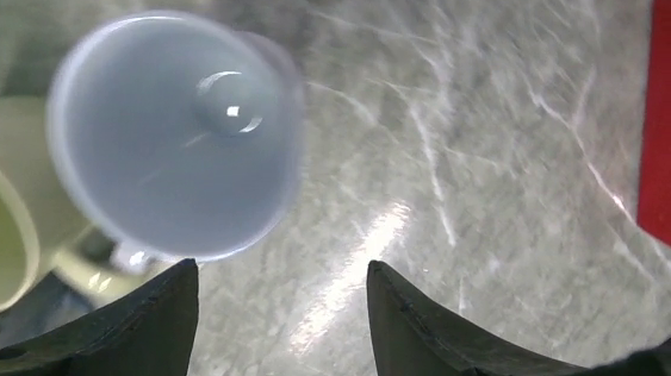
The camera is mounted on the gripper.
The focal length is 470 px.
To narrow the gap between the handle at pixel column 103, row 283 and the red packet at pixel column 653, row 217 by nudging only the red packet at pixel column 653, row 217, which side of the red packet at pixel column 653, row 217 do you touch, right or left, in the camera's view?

Right

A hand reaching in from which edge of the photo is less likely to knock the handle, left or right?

Right

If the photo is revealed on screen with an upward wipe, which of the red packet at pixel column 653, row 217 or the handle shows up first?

The handle

